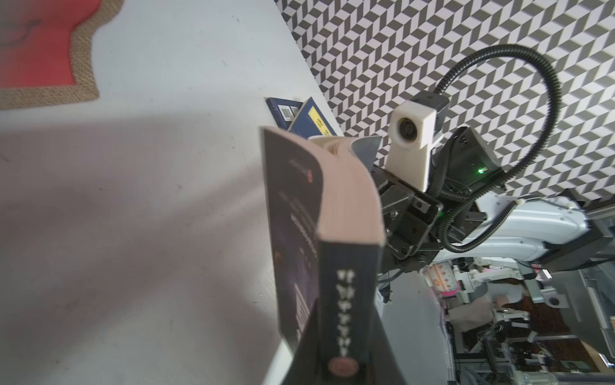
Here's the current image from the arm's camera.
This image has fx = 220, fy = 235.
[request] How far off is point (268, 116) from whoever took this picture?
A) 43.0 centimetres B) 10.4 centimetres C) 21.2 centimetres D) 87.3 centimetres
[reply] A
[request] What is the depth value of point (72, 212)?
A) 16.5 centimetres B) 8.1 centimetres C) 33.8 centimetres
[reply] A
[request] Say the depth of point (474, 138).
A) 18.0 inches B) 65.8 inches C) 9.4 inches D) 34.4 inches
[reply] C
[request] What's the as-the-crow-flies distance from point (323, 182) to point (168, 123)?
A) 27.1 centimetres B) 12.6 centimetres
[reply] A
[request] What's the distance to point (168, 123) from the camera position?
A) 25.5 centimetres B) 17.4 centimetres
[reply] A
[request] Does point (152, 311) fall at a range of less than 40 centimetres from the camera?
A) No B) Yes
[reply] B
